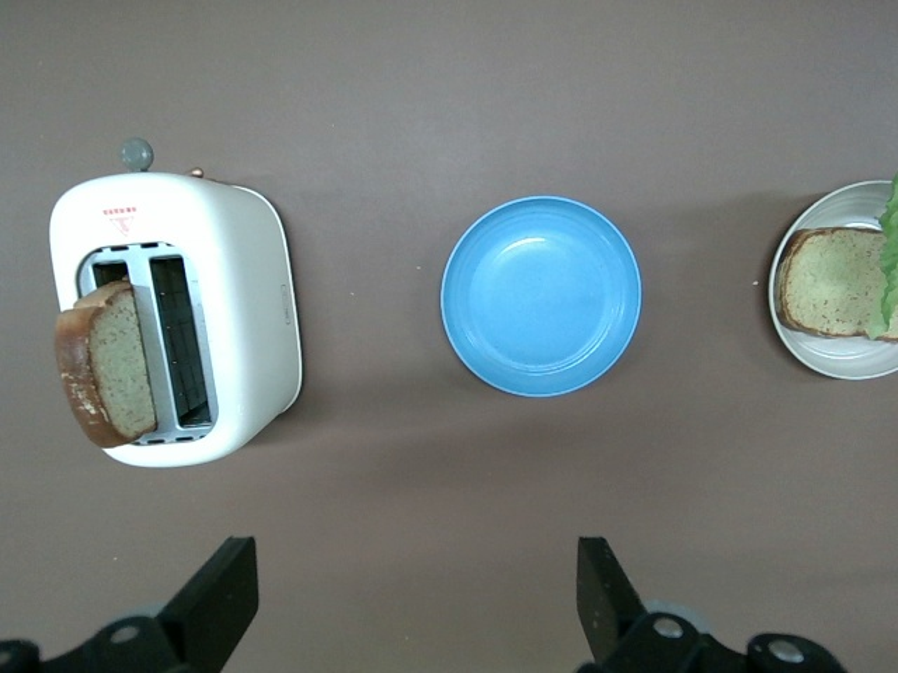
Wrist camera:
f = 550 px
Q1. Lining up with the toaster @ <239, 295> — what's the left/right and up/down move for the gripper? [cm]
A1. Left: 15.1 cm and up: 7.6 cm.

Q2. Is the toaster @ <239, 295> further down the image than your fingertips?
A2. No.

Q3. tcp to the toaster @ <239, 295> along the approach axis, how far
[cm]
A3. 25.1 cm.

